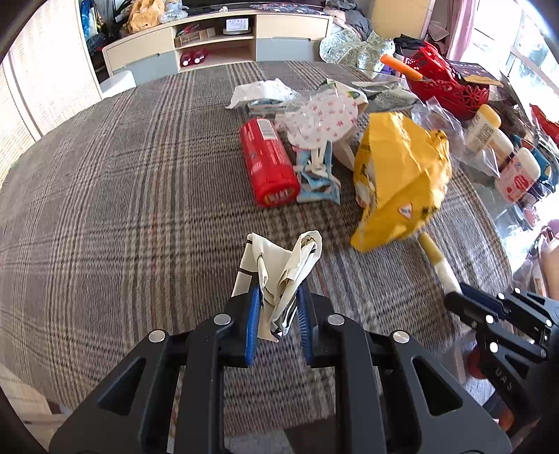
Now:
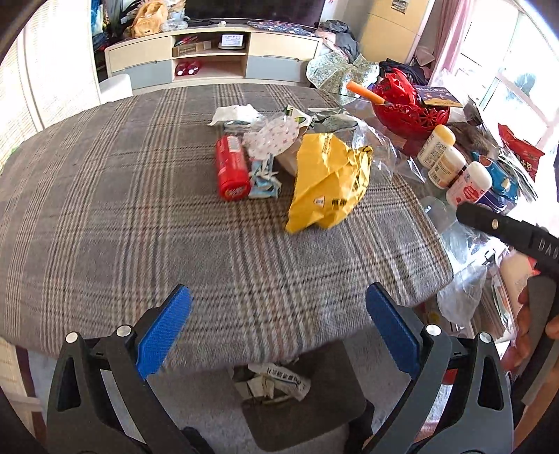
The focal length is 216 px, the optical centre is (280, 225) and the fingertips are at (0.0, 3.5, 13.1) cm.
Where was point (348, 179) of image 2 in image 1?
[439, 179]
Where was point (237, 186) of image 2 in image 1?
[281, 188]
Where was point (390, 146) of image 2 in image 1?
[460, 131]
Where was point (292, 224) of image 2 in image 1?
[366, 240]
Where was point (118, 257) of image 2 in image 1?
[124, 300]
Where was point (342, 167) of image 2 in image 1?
[432, 163]
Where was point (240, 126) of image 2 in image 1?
[269, 106]
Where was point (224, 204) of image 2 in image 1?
[263, 214]
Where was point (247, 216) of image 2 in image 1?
[297, 230]
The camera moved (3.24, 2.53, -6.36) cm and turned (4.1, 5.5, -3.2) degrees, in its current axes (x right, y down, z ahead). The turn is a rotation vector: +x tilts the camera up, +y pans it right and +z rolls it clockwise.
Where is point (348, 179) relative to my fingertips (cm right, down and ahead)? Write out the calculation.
Same point in image 1: (439, 179)
Lens distortion: too large to triangulate
Estimated depth ~ 18.6 cm
Right of the camera ~ 6.2 cm
Down from the camera ~ -4.2 cm
From the fingertips = (right, down, depth) - fingertips = (6.2, -4.2, 18.6) - (0.0, 3.5, 13.1) = (6.2, -7.7, 5.5) cm
Between the fingers? no
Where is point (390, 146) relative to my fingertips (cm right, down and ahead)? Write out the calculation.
Same point in image 1: (460, 131)
Lens distortion: too large to triangulate
Estimated depth ~ 22.6 cm
Right of the camera ~ 13.5 cm
Down from the camera ~ -9.6 cm
From the fingertips = (right, down, depth) - fingertips = (13.5, -9.6, 22.6) - (0.0, 3.5, 13.1) = (13.5, -13.1, 9.5) cm
Between the fingers? no
